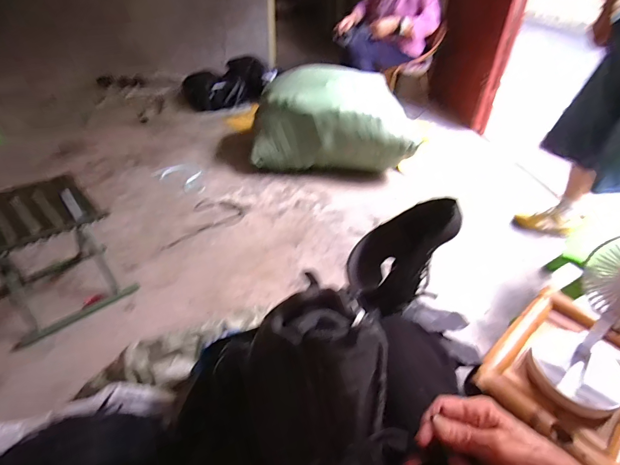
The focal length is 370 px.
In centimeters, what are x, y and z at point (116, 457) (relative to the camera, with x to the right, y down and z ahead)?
(-35.1, 41.3, 70.1)

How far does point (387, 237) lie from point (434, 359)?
29.5 cm

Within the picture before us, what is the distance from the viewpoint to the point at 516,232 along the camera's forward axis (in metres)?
1.519

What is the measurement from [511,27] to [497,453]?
239.5 cm

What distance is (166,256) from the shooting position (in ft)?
4.304

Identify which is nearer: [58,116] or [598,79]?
[598,79]

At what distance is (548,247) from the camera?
4.772ft

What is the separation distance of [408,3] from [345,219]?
150.7cm

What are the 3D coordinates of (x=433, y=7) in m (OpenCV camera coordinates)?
(0.735, -1.333, 2.119)

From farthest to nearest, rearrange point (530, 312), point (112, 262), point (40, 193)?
point (112, 262) → point (40, 193) → point (530, 312)

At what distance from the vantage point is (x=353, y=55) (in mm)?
2264

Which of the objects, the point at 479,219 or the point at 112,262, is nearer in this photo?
the point at 112,262

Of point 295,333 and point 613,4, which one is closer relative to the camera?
point 295,333

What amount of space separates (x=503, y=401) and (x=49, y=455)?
2.597ft

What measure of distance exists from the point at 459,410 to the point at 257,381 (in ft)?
0.670

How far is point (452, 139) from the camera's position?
2305 mm

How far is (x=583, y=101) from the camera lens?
1215 millimetres

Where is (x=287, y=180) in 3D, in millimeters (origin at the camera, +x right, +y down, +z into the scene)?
(-104, -249, 1776)

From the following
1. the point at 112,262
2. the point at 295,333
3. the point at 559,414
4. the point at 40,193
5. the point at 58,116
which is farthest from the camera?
the point at 58,116

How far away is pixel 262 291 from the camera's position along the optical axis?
117.9cm

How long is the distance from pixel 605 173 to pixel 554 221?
0.918 ft

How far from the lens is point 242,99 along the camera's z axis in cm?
254.4

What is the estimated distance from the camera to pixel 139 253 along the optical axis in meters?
1.309
